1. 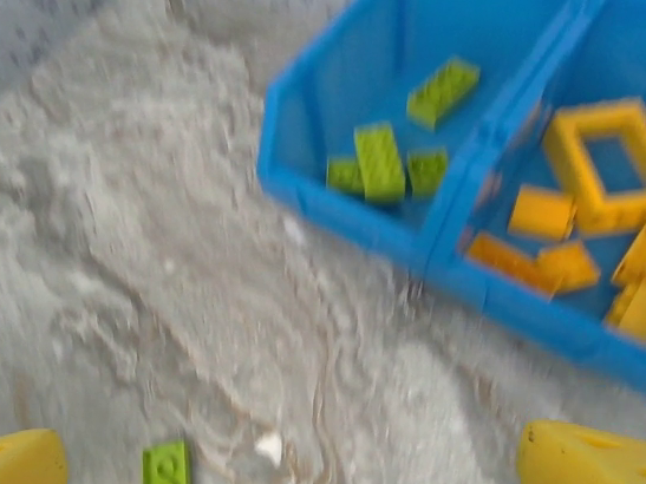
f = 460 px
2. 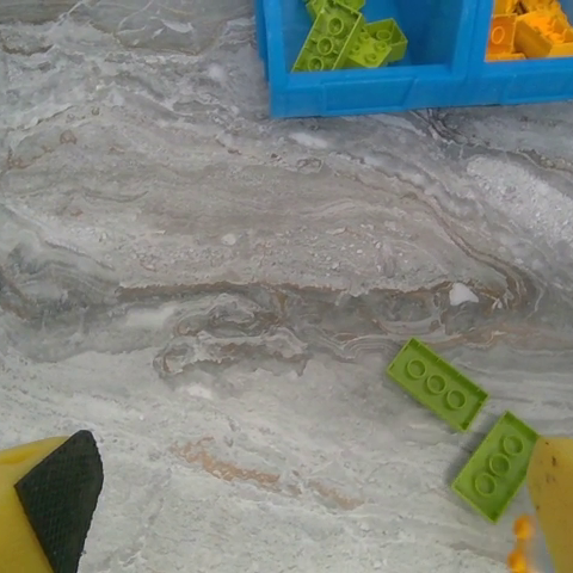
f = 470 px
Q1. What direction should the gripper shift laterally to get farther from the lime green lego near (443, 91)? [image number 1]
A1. left

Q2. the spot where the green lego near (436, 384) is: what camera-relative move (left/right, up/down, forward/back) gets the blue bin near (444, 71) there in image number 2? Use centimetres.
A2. 2.0 left, then 23.3 down, then 4.6 back

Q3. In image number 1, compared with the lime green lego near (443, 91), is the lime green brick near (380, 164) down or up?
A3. down

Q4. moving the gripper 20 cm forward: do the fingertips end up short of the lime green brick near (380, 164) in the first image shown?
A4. yes

